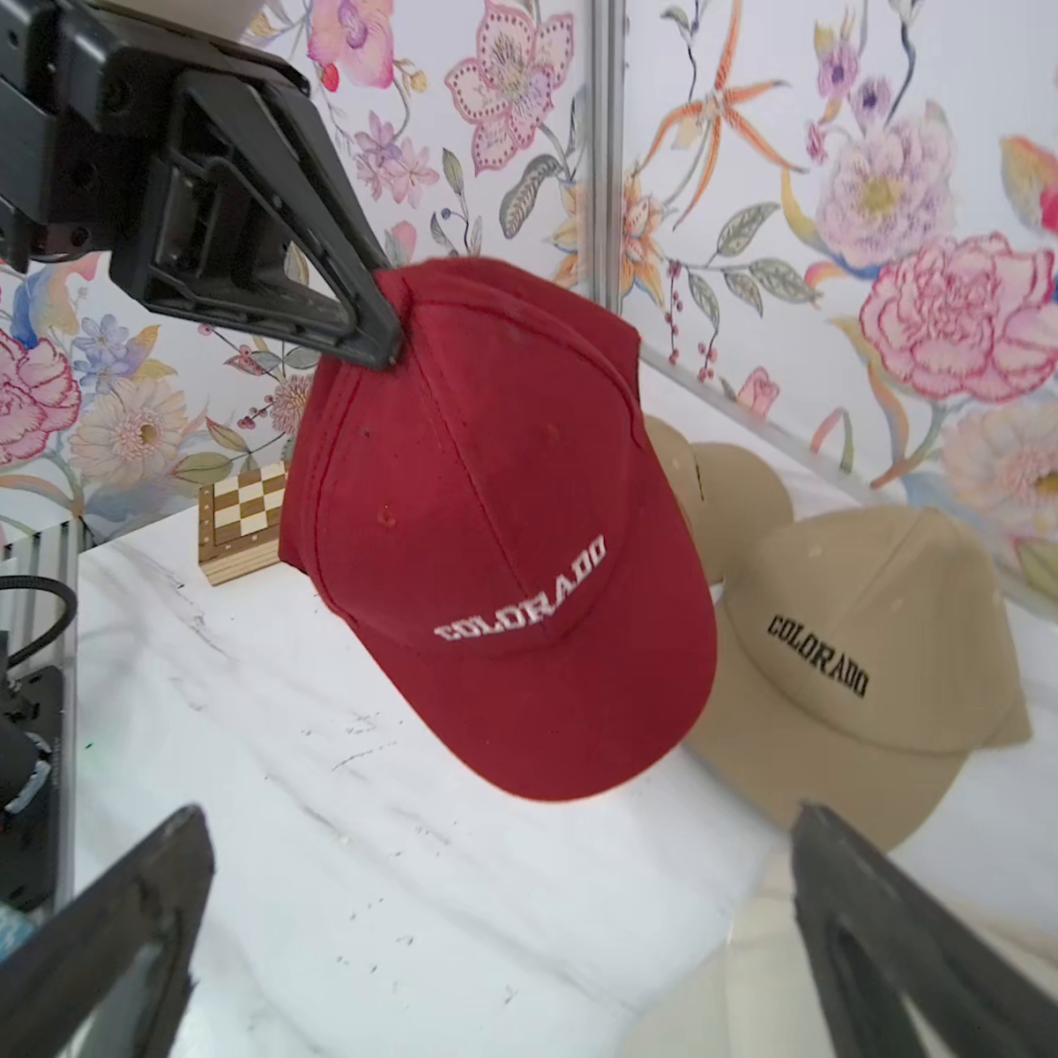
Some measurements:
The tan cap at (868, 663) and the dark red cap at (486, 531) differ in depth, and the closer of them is the dark red cap.
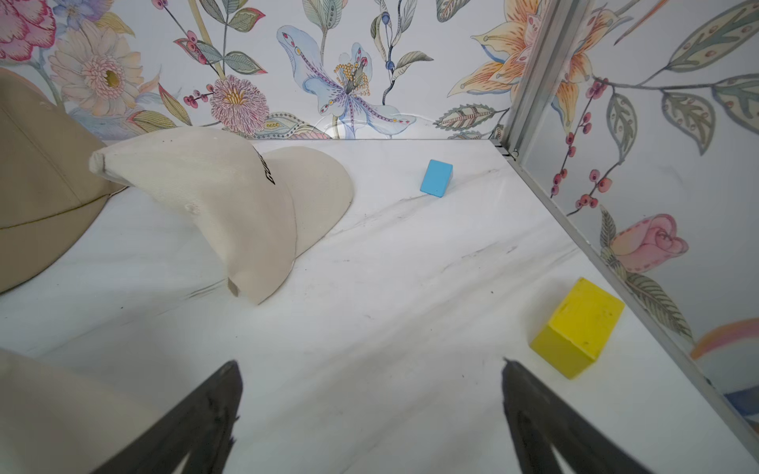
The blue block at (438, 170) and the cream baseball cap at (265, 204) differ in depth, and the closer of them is the cream baseball cap.
